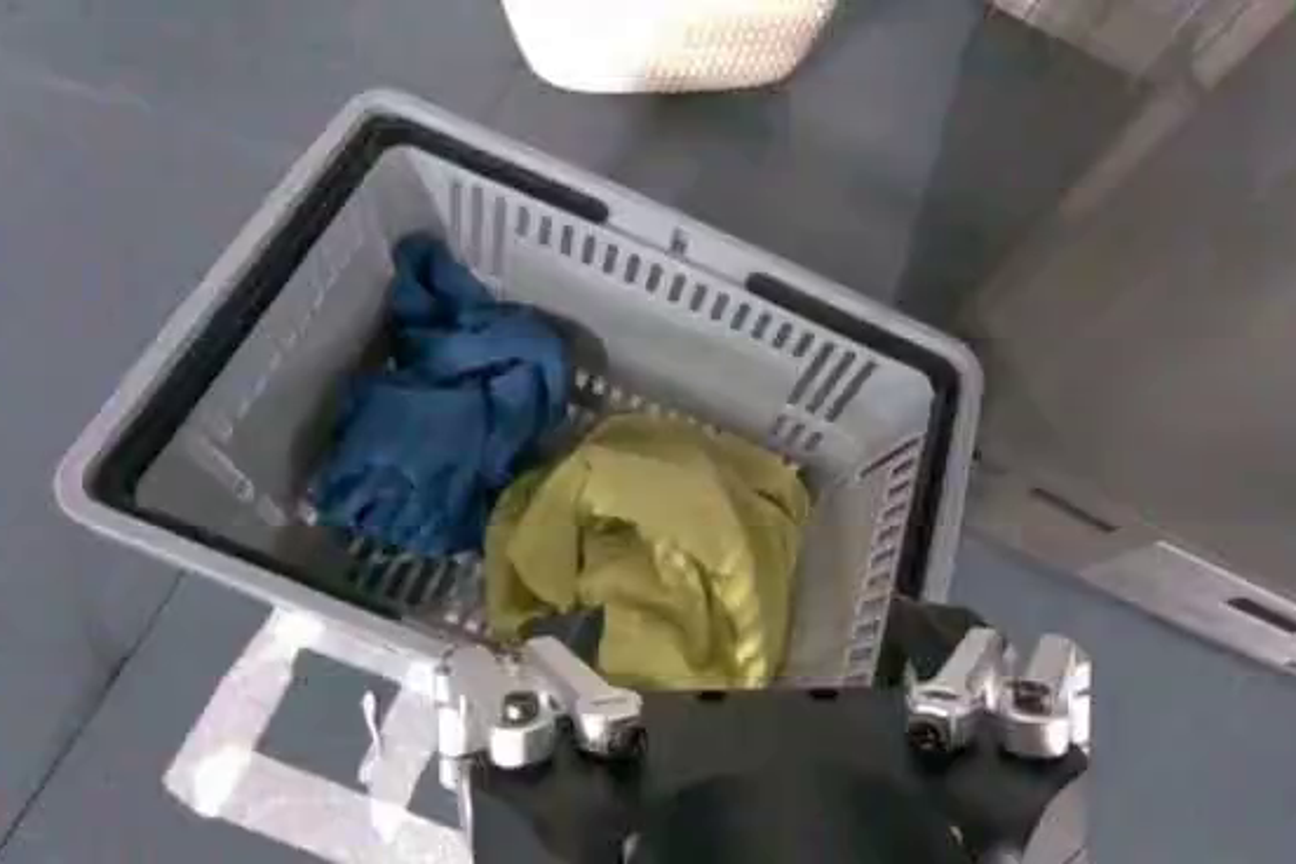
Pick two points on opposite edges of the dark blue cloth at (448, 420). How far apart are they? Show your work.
Physical size ≈ 20.0 cm
Opposite edges: (400, 550), (494, 297)
Size in the image = √((494 − 400)² + (550 − 297)²) = 270 px
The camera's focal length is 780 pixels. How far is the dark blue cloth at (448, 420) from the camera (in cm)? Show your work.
Distance = focal length × physical size / size in the image = 780 × 20.0 / 270 = 57.8 cm
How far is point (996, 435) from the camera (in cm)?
64.3
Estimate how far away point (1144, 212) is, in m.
0.445
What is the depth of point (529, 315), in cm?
58.4
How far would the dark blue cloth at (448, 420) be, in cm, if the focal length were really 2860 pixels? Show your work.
Distance = focal length × physical size / size in the image = 2860 × 20.0 / 270 = 211.9 cm
